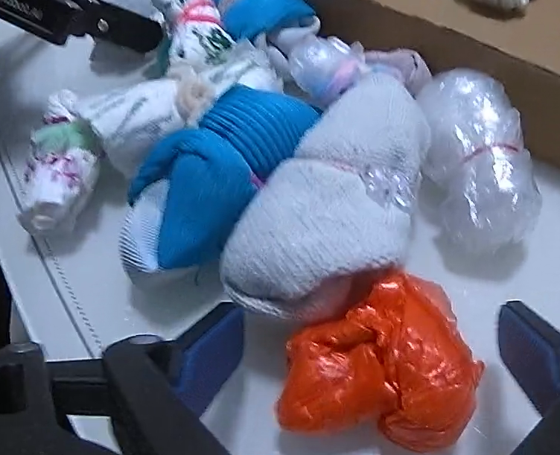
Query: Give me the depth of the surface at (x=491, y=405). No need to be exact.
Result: ~13 centimetres
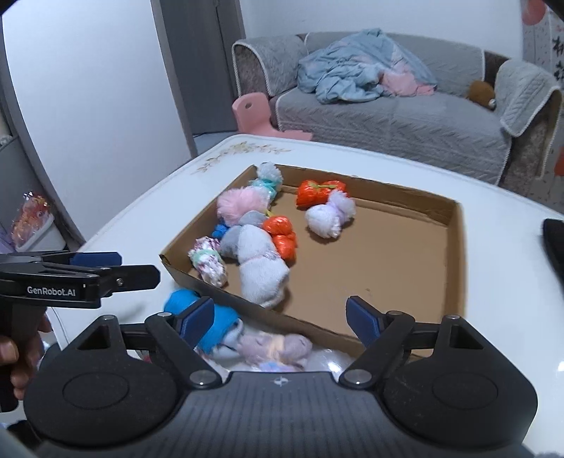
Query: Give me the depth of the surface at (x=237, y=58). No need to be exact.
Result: ~98 centimetres
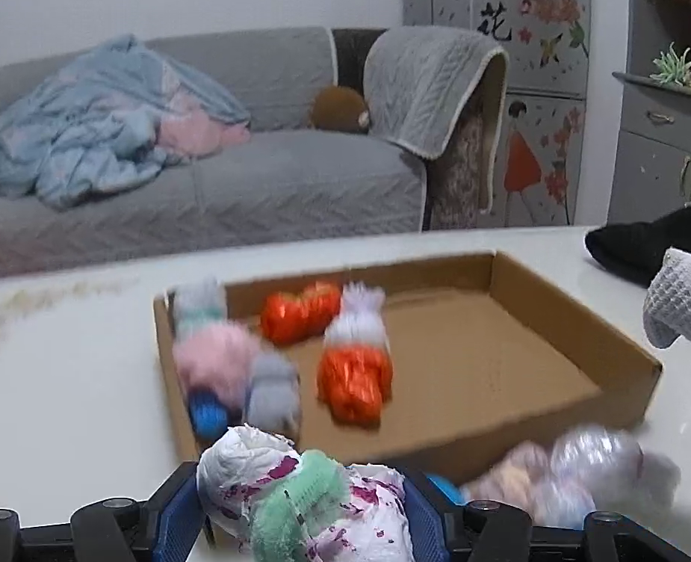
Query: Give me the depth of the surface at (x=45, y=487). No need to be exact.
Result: ~29 centimetres
